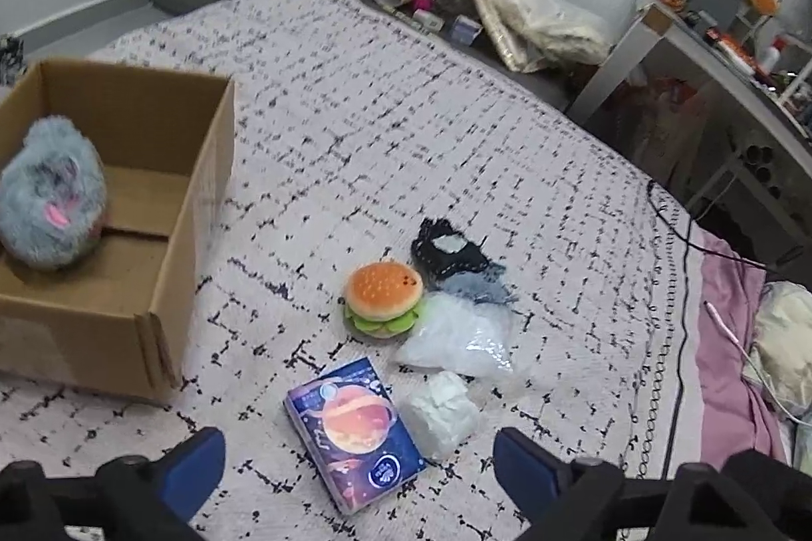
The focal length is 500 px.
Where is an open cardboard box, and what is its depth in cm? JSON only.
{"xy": [168, 299], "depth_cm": 21.1}
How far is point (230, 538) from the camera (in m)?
0.233
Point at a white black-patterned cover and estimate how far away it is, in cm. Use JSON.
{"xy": [434, 126], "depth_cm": 50.5}
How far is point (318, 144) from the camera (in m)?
0.428
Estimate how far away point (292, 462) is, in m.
0.264
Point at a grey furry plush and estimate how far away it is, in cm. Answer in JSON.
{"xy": [50, 205], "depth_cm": 25.3}
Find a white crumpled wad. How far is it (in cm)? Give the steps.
Location: (442, 412)
Edge pixels: (422, 384), (458, 445)
Size in the image = √((458 - 422)² + (445 - 384)²) = 71 px
Physical size ≈ 4.1 cm
Depth = focal length × physical size / size in the image = 500 × 4.1 / 71 = 28.9 cm
